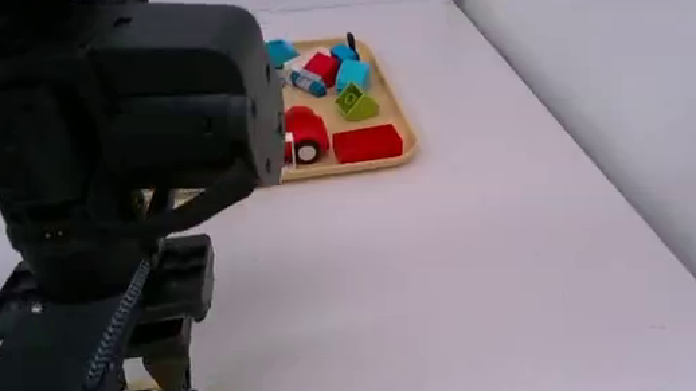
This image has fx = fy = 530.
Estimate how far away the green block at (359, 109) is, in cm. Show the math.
Actual size ≈ 4.2 cm
Endpoints: (341, 93), (370, 118)
Size in pixels = sqrt((370 - 341)^2 + (118 - 93)^2) = 38 px
Distance from the camera = focal length * actual size / size in pixels = 530 * 4.2 / 38 = 58.6 cm
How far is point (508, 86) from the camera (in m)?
0.655
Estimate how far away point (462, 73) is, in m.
0.672
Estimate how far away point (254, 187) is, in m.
0.199
